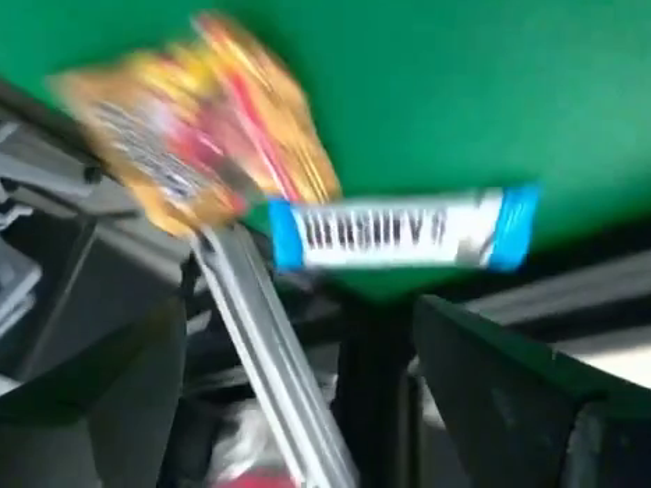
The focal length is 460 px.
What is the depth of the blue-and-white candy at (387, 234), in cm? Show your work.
True size ~ 9.9 cm
Edges: (272, 240), (531, 227)
Apparent size = sqrt((531 - 272)**2 + (240 - 227)**2) = 259 px
Depth = focal length * true size / apparent size = 460 * 9.9 / 259 = 17.6 cm
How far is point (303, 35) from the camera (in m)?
0.127
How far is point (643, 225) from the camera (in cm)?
16.0
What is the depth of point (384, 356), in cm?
21.7
